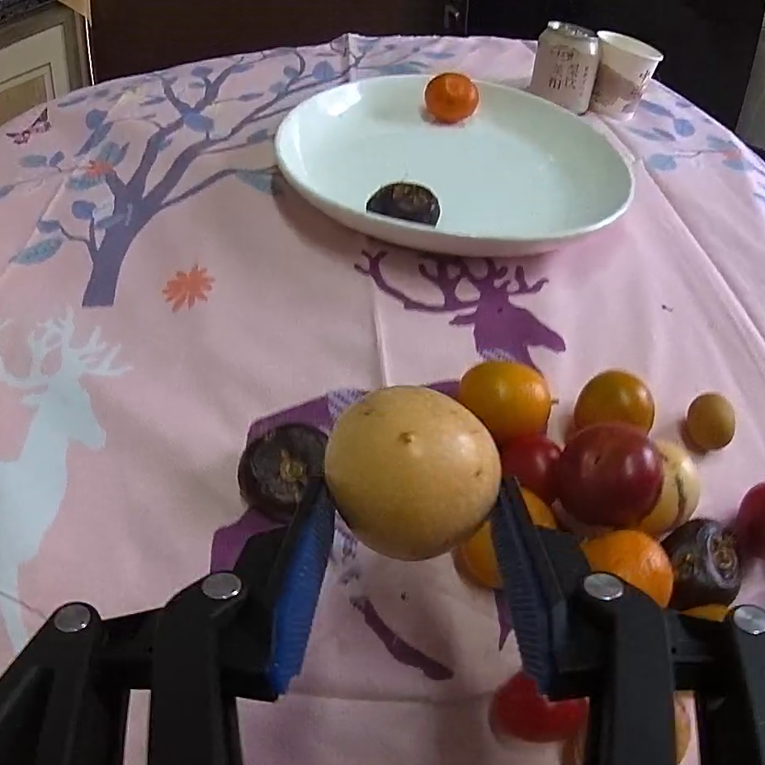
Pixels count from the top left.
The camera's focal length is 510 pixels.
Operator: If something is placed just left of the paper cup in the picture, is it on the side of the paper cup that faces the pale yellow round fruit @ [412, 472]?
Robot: Yes.
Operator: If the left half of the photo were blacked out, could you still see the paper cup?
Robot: Yes.
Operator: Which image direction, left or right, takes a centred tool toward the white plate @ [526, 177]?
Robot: Right.
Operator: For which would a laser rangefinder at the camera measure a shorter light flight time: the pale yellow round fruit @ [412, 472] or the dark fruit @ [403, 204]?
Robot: The pale yellow round fruit.
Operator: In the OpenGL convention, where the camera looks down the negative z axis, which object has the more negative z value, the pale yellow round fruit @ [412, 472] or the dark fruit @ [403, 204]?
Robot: The dark fruit.
